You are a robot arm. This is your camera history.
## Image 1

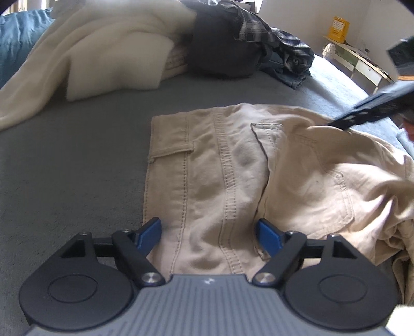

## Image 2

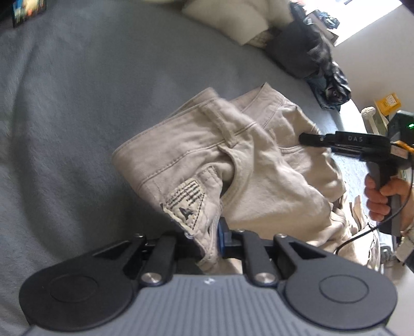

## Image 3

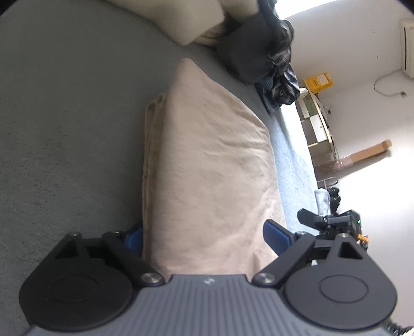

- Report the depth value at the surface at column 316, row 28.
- 109.4 centimeters.
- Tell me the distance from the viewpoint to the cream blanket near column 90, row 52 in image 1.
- 19.3 centimeters.
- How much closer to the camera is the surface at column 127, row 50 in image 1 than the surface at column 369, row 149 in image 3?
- 113.1 centimeters.
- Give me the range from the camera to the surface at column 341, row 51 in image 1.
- 106.3 centimeters.
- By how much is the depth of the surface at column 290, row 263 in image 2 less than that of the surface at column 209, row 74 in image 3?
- 18.7 centimeters.
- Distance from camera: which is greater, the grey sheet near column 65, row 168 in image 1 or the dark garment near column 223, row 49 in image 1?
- The dark garment.
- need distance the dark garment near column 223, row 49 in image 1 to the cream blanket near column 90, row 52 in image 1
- 20.8 centimeters.
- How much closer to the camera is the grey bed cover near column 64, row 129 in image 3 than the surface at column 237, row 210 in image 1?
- 3.8 centimeters.
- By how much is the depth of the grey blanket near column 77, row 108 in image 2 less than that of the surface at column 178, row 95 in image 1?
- 11.7 centimeters.
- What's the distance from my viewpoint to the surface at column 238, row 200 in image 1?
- 13.5 centimeters.
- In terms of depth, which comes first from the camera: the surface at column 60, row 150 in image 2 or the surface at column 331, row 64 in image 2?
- The surface at column 60, row 150 in image 2.
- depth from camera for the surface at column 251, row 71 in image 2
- 30.3 centimeters.
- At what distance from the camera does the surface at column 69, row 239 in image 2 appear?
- 11.1 centimeters.
